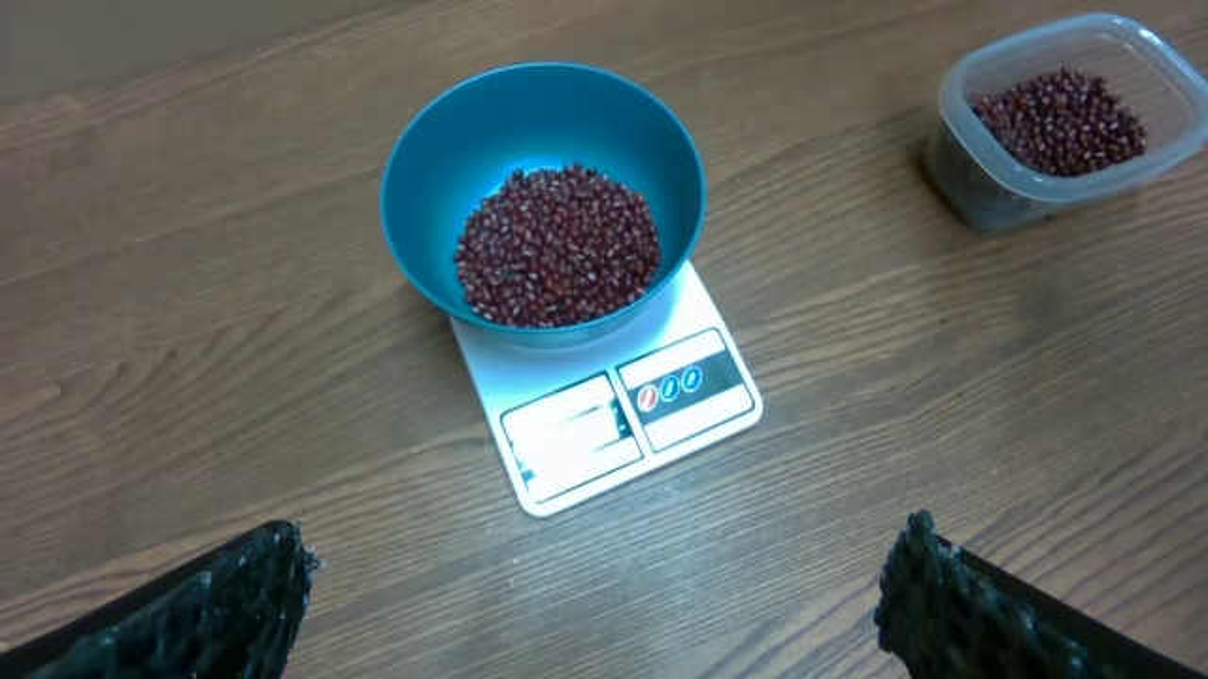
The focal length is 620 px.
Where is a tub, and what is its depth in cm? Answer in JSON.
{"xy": [982, 189], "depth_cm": 39.0}
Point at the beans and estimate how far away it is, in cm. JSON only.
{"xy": [557, 246], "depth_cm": 36.4}
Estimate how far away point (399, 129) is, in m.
0.46
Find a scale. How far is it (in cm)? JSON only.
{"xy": [623, 408], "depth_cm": 35.6}
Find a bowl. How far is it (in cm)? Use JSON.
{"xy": [435, 153], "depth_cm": 34.7}
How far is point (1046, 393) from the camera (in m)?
0.38
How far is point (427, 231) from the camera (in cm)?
34.7
